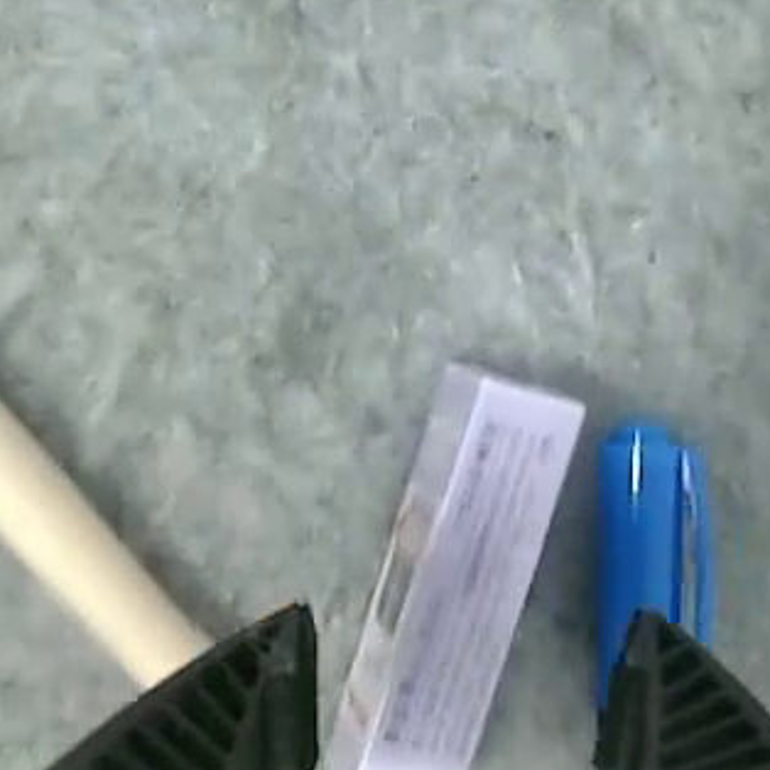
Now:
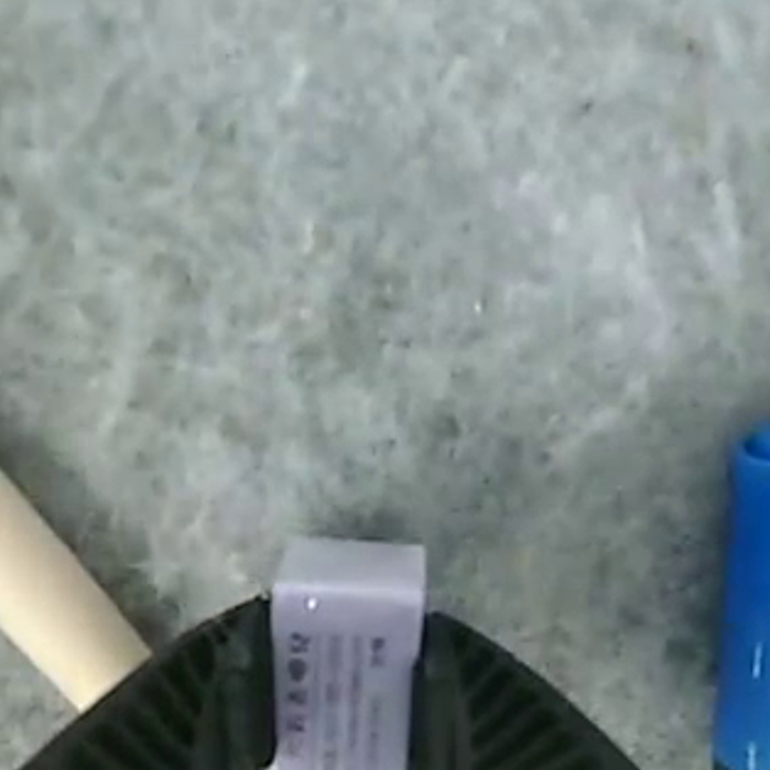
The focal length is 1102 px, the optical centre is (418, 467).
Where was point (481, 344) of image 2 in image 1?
[397, 360]
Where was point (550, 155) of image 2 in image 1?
[448, 214]
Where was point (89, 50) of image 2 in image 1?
[99, 125]
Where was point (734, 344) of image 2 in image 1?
[594, 361]
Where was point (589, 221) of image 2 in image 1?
[479, 264]
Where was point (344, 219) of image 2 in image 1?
[291, 260]
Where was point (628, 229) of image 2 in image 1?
[510, 271]
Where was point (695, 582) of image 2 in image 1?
[574, 561]
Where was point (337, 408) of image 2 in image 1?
[283, 409]
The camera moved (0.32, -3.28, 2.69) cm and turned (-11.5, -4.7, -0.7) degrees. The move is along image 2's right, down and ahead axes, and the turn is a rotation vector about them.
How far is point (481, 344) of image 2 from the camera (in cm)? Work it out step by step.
Match in image 1: (397, 360)
Lens distortion: small
Corrected for the turn = (397, 360) rotated by (11.5, 4.7, 0.7) degrees = (492, 129)
Parallax in y = 129 - 344 = -215 px
Pixels from centre = 129 - 467 = -338 px
Depth = (focal length * move down - pixels from centre * move ahead) / parallax = (1102 * (-3.28) - (-338) * 2.69) / (-215) = (-3614.56 - (-909.22)) / (-215) = -2705.34 / (-215) = 12.6 cm
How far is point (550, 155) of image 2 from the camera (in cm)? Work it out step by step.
Match in image 1: (448, 214)
Lens distortion: small
Corrected for the turn = (448, 214) rotated by (11.5, 4.7, 0.7) degrees = (549, -35)
Parallax in y = -35 - 155 = -190 px
Pixels from centre = -35 - 467 = -502 px
Depth = (focal length * move down - pixels from centre * move ahead) / parallax = (1102 * (-3.28) - (-502) * 2.69) / (-190) = (-3614.56 - (-1350.38)) / (-190) = -2264.18 / (-190) = 11.9 cm
